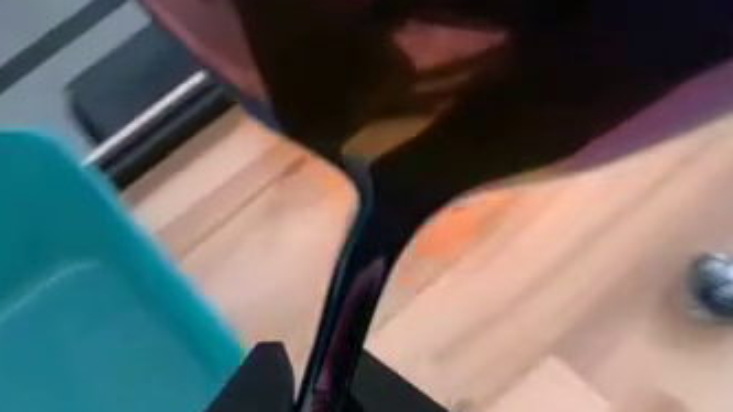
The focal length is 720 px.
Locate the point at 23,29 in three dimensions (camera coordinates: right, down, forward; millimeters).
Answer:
(-802, -415, 1588)

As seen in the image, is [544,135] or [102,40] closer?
[544,135]

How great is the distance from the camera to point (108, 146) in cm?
46.1

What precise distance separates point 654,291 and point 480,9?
0.393 metres

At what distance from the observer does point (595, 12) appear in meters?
0.067

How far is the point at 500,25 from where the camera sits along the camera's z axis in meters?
0.068

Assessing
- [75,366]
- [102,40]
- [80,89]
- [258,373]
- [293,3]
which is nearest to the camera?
[293,3]

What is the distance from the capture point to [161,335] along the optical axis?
0.400m

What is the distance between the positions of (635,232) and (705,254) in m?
0.038

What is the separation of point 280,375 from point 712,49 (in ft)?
0.190

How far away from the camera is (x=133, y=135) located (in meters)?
0.467

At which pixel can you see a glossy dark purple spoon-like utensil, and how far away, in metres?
[461,7], 0.067 metres

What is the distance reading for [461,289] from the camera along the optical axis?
42.3cm

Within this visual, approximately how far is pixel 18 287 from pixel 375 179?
399mm

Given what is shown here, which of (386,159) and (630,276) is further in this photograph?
(630,276)

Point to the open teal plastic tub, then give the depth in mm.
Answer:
(12, 351), 395 mm

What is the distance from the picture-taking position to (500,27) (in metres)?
0.068

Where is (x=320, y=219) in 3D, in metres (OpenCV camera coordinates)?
(-0.030, 0.009, 0.446)

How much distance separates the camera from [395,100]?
0.236 feet
